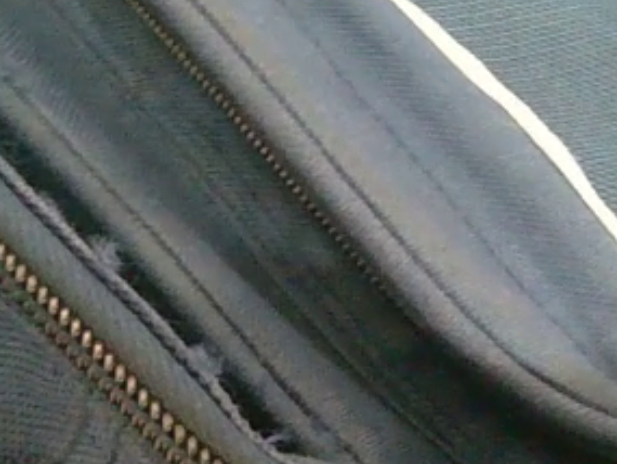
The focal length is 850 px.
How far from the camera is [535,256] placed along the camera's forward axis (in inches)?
5.61

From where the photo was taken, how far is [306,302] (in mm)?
120

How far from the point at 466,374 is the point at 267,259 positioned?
3.4 cm

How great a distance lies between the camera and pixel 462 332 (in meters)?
0.123

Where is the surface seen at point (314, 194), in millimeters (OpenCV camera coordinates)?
(1, -5, 124)

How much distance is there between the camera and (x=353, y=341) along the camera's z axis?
0.121 metres

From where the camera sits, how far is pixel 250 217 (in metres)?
0.122

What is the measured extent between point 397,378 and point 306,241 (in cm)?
2.4

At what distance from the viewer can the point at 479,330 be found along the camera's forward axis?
0.125m

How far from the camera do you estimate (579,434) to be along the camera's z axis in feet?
0.415

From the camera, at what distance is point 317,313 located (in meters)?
0.120

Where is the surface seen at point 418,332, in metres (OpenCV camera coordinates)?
(0.016, 0.015, 0.122)

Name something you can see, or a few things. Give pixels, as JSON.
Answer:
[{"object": "bag", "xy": [483, 129]}]
